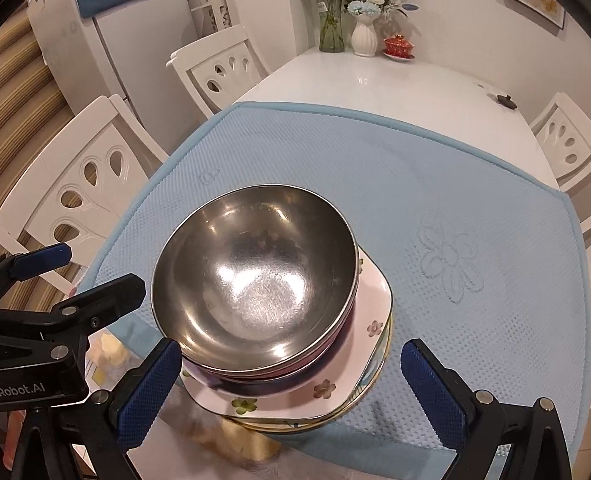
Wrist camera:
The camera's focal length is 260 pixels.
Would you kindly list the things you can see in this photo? I can see a metal bowl, stacked dishes, a blue mat, a white table, white chairs, vases, a small red dish and black gripper jaws with blue pads.
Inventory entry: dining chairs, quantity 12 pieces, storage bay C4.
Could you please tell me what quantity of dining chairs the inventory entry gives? The entry gives a quantity of 12 pieces.
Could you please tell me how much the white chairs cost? Sorry, the photo can't show that.
Ranking the surface at 369,309 and the blue mat at 454,220 by distance from the camera, which comes out farther? The blue mat at 454,220
What's the length of the vector from the surface at 489,129 to the surface at 326,145? No need to be exact. Write numbers in words. Fourteen inches
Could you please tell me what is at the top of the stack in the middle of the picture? It is a shiny metal bowl.
Distance from the blue mat at 454,220 to the pink floral plate at 372,305? No need to be exact. Write numbers in words. Six inches
